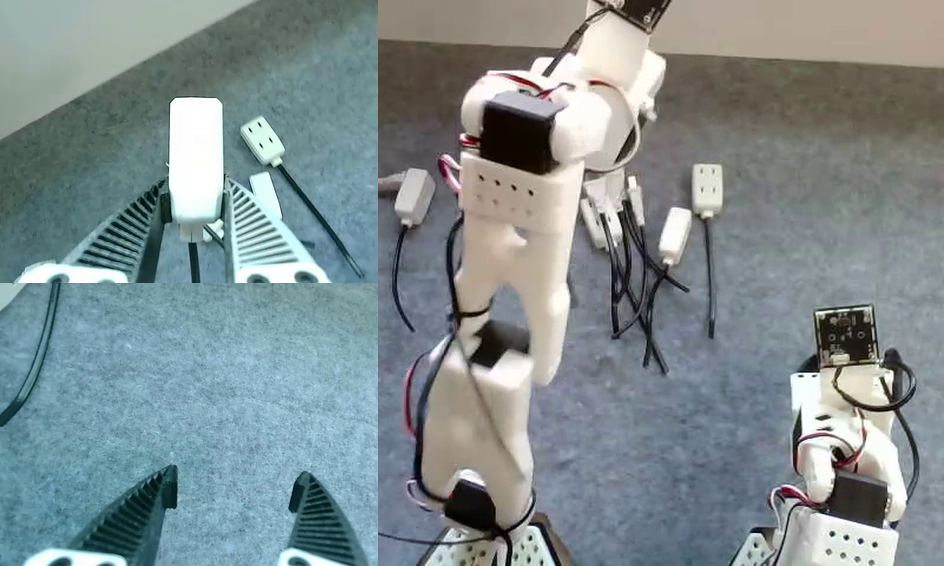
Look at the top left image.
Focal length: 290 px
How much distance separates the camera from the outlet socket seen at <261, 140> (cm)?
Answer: 31.0 centimeters from the camera.
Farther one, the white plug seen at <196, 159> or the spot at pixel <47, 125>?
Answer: That would be the spot at pixel <47, 125>.
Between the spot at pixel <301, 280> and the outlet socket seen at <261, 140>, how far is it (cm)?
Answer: It comes to 24.3 centimeters.
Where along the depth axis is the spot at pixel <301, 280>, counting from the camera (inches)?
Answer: The spot at pixel <301, 280> sits about 2.9 inches away.
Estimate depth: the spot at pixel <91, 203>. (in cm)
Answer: Depth: 35.2 centimeters.
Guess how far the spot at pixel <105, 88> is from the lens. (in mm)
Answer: It's 406 millimeters away.
